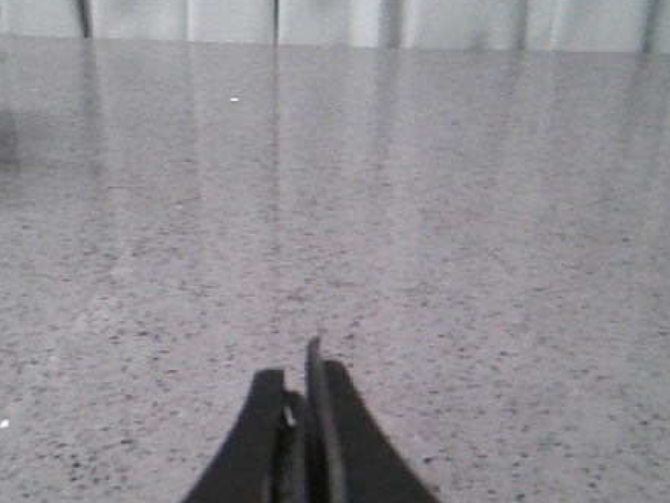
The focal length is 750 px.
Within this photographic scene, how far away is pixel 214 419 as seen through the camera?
0.812 feet

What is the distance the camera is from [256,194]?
0.41 meters

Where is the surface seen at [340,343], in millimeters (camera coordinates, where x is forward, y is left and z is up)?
(289, -2, -35)

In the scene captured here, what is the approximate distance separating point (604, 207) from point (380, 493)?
1.177 feet

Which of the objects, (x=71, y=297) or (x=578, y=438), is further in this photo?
(x=71, y=297)

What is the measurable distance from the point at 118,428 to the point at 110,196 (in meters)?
0.19

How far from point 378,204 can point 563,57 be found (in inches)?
15.54

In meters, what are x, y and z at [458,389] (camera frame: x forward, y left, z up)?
(0.267, -0.042, -0.047)

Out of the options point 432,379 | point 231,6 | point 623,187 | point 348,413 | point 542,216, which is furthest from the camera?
point 231,6

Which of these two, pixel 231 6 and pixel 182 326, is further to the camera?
pixel 231 6

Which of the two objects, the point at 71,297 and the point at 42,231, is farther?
the point at 42,231

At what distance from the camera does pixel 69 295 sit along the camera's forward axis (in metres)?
0.31

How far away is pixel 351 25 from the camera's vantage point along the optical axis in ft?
2.44

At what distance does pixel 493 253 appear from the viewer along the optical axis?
358mm

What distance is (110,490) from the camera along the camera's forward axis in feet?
0.72

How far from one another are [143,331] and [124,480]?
0.08 m

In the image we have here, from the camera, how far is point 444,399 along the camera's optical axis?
26.2 cm

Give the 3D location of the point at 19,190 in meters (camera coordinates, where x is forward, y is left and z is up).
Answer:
(0.406, 0.174, 0.034)

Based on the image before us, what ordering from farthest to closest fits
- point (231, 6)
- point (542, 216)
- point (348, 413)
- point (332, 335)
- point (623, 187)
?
point (231, 6) → point (623, 187) → point (542, 216) → point (332, 335) → point (348, 413)

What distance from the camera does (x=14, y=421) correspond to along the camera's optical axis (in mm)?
243

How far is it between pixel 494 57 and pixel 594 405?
50.6cm

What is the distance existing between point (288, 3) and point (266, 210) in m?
0.41

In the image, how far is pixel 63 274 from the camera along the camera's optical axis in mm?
327
